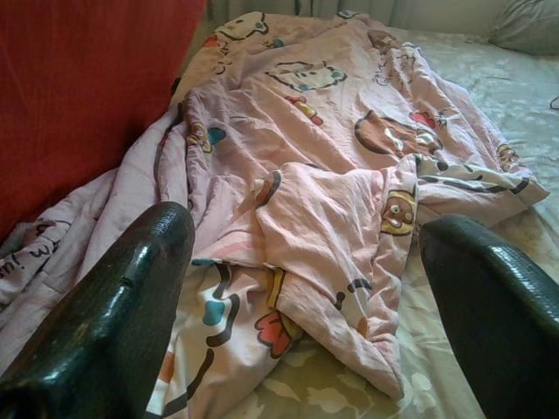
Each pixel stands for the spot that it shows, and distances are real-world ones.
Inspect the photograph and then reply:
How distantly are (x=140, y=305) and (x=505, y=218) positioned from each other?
0.63 m

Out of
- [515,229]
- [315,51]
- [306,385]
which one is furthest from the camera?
[315,51]

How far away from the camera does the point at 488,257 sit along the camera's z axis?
7.2 cm

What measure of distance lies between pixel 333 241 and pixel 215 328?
0.16 metres

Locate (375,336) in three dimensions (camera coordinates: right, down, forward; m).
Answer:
(0.102, 0.137, 0.390)

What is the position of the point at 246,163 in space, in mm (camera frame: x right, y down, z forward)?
(-61, -82, 600)

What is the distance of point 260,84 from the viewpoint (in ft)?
2.68

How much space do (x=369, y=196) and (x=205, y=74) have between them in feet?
1.83

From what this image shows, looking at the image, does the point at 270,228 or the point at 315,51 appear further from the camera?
the point at 315,51

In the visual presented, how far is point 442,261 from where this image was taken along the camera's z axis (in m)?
0.09

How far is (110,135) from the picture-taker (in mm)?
486

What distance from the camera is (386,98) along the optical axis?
868 millimetres

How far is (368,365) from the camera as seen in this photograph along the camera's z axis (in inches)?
14.24

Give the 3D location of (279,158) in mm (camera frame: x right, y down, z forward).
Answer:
(-6, -94, 622)

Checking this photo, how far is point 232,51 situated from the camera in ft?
3.20

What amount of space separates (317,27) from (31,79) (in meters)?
0.97

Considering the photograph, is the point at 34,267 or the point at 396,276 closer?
the point at 34,267

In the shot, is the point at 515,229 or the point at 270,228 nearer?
the point at 270,228

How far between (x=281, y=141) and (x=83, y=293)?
0.60 meters

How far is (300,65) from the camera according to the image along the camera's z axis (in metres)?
0.94

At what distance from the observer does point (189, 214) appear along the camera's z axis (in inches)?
3.84

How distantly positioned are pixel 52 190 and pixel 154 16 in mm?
252

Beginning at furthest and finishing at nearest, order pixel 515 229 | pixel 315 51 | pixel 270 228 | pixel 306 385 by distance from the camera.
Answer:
pixel 315 51 > pixel 515 229 > pixel 270 228 > pixel 306 385
